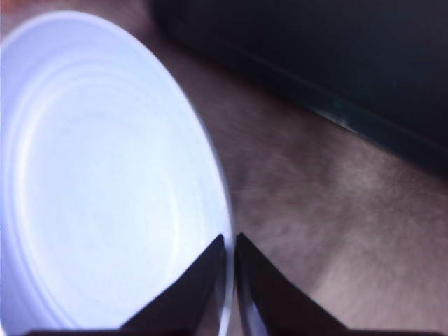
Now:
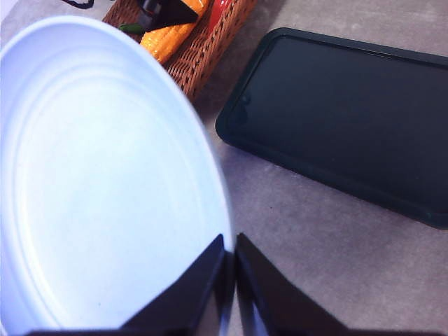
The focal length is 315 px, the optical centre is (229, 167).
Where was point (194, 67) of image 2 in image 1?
out of view
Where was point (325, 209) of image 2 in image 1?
[360, 198]
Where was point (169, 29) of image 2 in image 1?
out of view
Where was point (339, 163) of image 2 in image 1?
[408, 93]
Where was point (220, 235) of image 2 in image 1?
on the gripper
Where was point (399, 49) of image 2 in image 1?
out of view
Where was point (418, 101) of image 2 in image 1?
out of view
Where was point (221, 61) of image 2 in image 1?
out of view
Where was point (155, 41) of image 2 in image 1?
out of view
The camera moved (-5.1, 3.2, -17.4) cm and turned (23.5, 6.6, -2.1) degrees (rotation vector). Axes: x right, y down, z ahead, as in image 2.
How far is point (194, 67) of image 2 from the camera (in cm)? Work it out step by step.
Match in image 1: out of view, so can't triangulate
Depth ≈ 34.6 cm
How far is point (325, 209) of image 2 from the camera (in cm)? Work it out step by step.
Match in image 1: (360, 198)
Lens distortion: small
With the camera's turn undone = (360, 198) rotated by (-23.5, -6.6, 2.1) degrees = (330, 343)
Disparity in y = 343 - 209 = 134 px
Pixels from centre = 343 - 167 = 176 px
Depth = (focal length * move down - pixels from centre * move ahead) / disparity = (315 * 3.2 - 176 * (-17.4)) / 134 = (1008 - (-3062.4)) / 134 = 4070.4 / 134 = 30.4 cm
